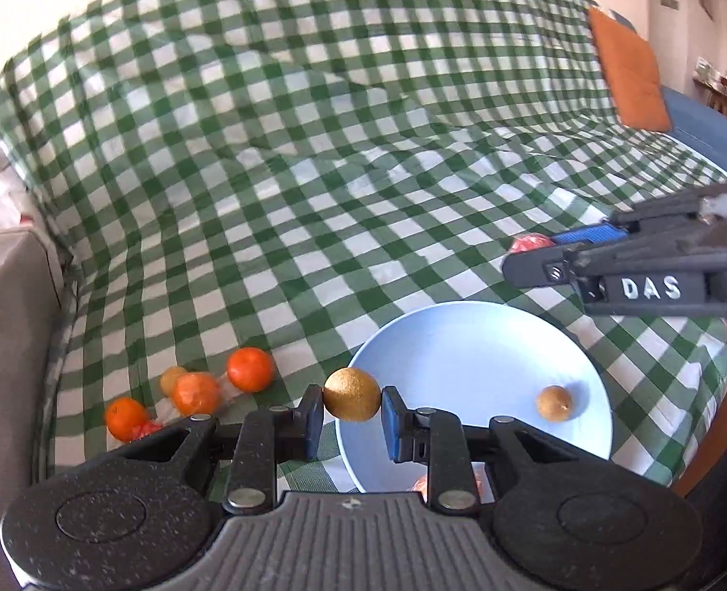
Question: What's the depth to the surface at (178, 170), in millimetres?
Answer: 445 millimetres

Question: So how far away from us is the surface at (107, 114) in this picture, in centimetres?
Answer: 37.8 centimetres

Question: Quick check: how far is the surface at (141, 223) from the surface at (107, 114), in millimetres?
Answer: 185 millimetres

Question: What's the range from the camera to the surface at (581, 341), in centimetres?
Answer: 28.3 centimetres

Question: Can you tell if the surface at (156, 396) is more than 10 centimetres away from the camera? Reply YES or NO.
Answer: YES

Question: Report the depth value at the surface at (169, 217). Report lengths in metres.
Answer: 0.459 metres

